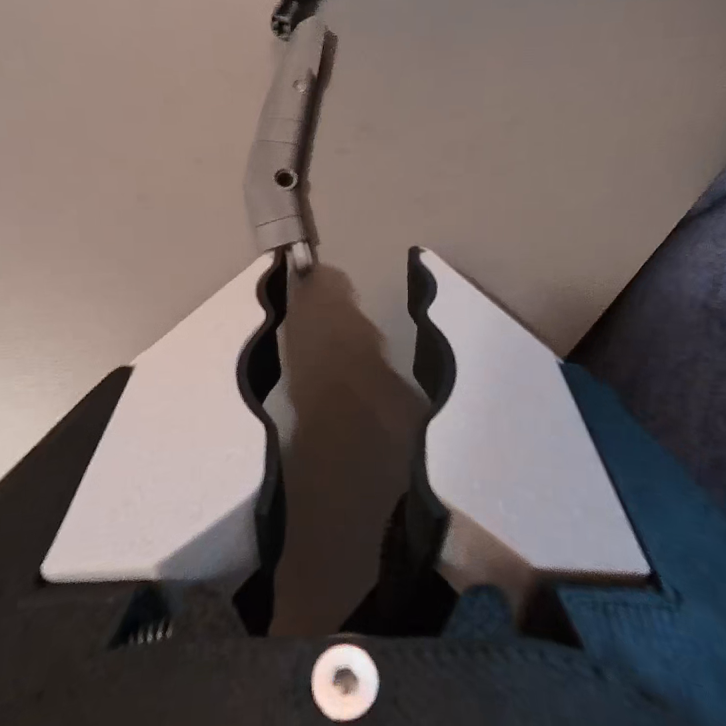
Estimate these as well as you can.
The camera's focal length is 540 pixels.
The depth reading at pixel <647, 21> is 0.19 m.
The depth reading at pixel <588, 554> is 0.07 m.
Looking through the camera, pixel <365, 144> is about 0.17 m away.
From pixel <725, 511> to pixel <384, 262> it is 0.10 m.
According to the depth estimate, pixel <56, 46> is 0.16 m from the camera.
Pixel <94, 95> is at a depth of 0.16 m.
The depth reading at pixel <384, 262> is 0.16 m.
